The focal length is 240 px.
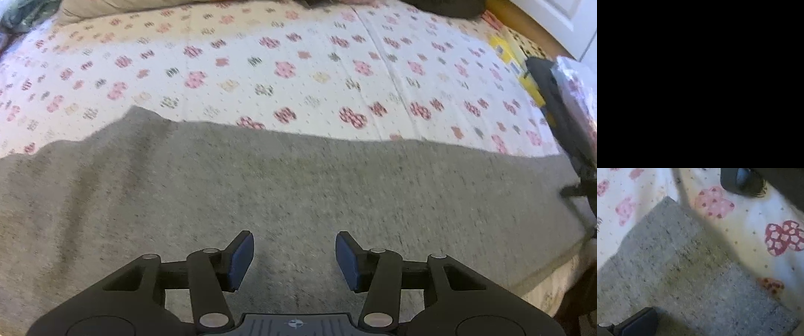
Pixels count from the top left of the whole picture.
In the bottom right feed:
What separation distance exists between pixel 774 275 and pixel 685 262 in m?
0.058

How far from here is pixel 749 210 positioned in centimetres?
17.8

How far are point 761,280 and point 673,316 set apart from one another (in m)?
0.061

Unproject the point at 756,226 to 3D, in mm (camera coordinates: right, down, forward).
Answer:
(41, -19, 170)

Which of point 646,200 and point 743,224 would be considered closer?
point 743,224

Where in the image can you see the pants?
(695,276)

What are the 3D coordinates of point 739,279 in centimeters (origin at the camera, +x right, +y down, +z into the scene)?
(2.3, 1.7, 14.2)

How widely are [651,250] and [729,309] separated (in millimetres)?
71

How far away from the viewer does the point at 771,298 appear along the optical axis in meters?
0.132

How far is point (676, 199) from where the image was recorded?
0.198 m

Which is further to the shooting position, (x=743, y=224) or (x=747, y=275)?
(x=743, y=224)

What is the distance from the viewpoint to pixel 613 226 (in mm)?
219

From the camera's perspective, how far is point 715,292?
0.144 m

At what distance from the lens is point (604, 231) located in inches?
8.72

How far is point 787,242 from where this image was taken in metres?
0.155

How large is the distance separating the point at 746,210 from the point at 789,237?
0.134 ft

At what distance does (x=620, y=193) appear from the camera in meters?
0.238

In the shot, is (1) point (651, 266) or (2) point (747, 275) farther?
(1) point (651, 266)
